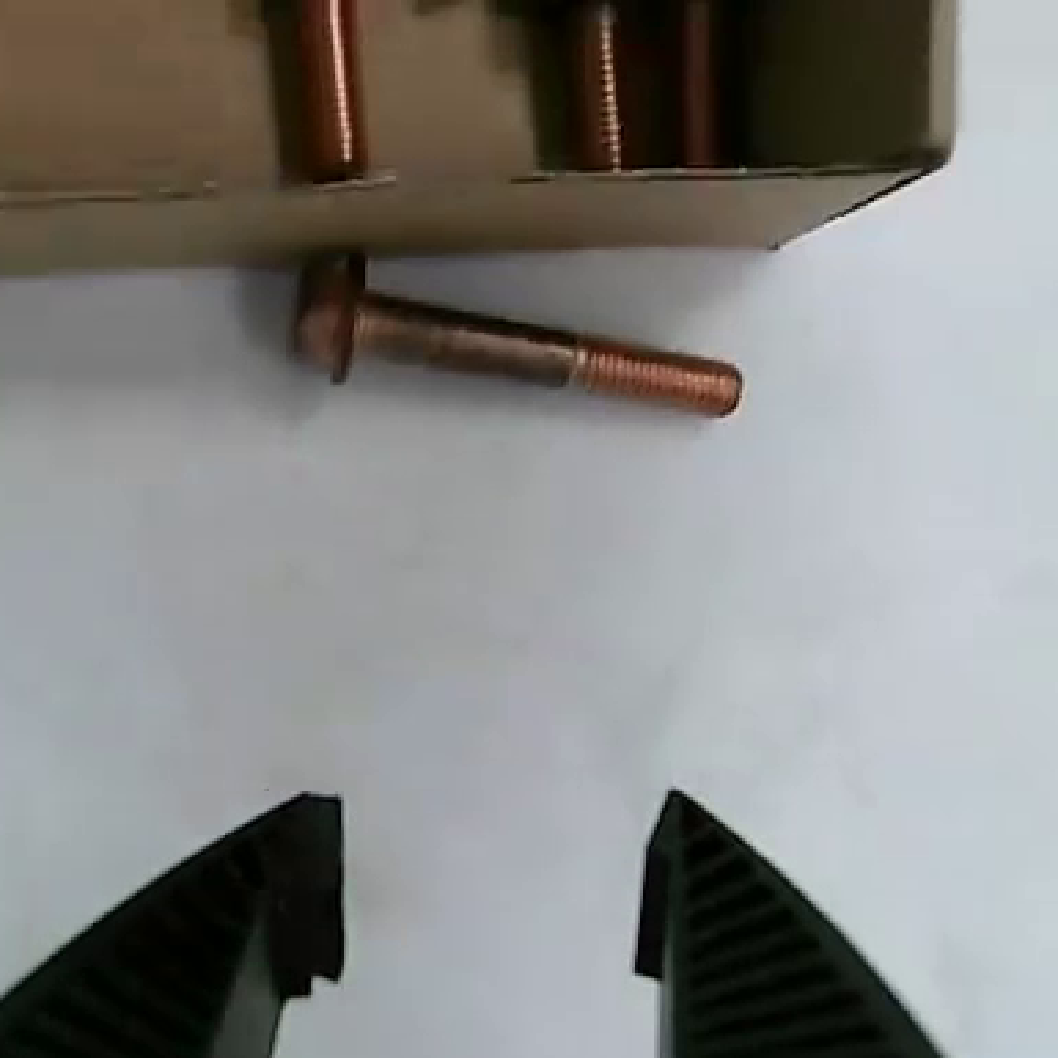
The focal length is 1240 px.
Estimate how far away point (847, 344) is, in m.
0.218
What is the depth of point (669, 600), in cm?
22.1
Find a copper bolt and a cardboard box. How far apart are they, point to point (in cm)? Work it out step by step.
Copper bolt: pixel (515, 347), depth ~ 20.4 cm
Cardboard box: pixel (72, 207), depth ~ 16.3 cm
Offset across the image ~ 6.2 cm
Depth offset = 20.4 - 16.3 = 4.1 cm
Total distance = sqrt(offset across the image**2 + depth offset**2) = sqrt(6.2**2 + 4.1**2) = 7.4 cm
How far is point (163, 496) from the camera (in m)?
0.214
